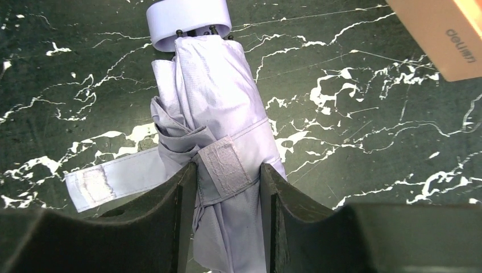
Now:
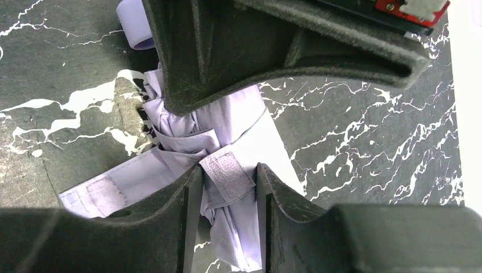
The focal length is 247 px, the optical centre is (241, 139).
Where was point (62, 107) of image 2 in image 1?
[126, 137]
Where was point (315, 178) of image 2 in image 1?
hidden
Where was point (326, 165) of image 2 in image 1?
hidden
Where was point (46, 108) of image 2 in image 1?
[117, 138]
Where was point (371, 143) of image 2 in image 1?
[472, 201]
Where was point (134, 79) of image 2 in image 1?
hidden
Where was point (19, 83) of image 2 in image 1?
[102, 119]
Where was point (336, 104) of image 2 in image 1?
[413, 148]
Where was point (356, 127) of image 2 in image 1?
[445, 179]
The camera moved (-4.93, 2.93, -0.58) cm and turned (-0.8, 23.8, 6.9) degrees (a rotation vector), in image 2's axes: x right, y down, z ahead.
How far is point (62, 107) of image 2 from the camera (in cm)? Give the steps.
In image 1: (126, 137)
Lens distortion: small
With the camera's turn undone = (126, 137) rotated by (0.8, -23.8, -6.9) degrees = (-40, 159)
Parallax in x = -40 - 62 = -102 px
Pixels from centre = -40 - 241 = -281 px
Depth = (focal length * move right - pixels from centre * move ahead) / parallax = (247 * (-4.93) - (-281) * (-0.58)) / (-102) = (-1217.71 - 162.98) / (-102) = -1380.69 / (-102) = 13.5 cm
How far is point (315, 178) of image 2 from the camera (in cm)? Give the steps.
In image 1: hidden, so can't triangulate
Depth: about 24.7 cm
